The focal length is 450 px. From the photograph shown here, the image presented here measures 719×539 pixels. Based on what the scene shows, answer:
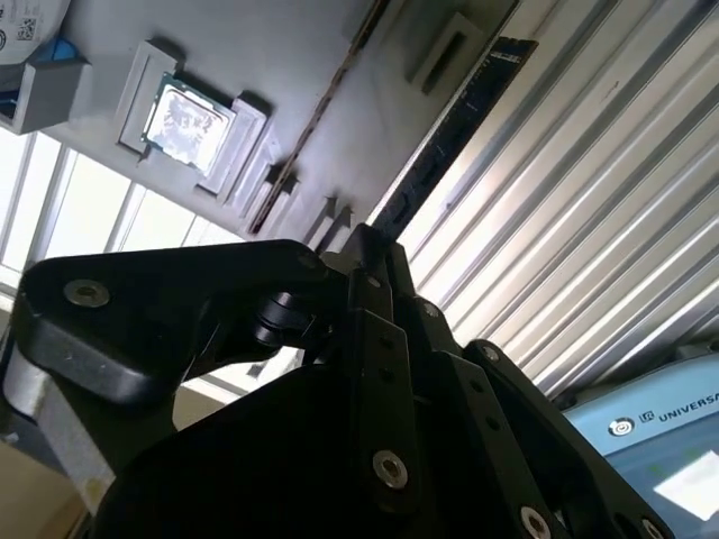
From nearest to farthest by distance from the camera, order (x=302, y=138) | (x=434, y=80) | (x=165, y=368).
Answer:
1. (x=165, y=368)
2. (x=434, y=80)
3. (x=302, y=138)

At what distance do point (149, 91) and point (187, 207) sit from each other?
64 mm

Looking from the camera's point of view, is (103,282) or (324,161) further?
(324,161)

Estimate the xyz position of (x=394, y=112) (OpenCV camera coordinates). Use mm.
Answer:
(19, -80, 228)

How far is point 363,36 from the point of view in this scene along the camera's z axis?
207 mm

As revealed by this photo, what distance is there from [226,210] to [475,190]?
14.3cm

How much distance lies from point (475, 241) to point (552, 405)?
0.177m

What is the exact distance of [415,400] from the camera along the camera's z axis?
0.299ft

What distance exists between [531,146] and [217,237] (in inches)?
7.44

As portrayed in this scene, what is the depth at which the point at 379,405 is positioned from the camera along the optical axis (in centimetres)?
7.3

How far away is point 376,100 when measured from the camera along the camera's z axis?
0.225 meters

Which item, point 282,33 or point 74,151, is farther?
point 74,151

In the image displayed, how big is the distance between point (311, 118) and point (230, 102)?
4.1 centimetres

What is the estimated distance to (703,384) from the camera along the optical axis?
286 mm

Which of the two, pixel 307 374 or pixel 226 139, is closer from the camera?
pixel 307 374

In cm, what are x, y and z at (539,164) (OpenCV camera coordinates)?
(10.2, -5.9, 24.8)

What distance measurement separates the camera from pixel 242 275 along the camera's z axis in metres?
0.095

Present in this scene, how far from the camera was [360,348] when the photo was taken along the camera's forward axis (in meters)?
0.085

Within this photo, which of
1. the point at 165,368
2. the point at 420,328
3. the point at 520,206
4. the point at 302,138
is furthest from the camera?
the point at 520,206

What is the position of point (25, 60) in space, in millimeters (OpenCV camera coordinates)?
(-144, -90, 190)

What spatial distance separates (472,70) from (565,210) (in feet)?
0.328

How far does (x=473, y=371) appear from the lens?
9.6 cm

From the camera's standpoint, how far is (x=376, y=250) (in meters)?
0.142
